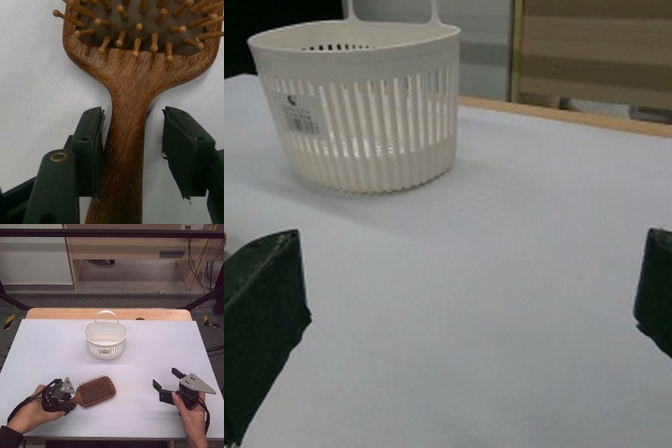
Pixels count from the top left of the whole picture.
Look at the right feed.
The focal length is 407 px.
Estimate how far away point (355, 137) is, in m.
0.267
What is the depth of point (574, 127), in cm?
38.9
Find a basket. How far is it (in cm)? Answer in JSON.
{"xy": [359, 103], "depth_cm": 25.4}
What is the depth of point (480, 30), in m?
1.423
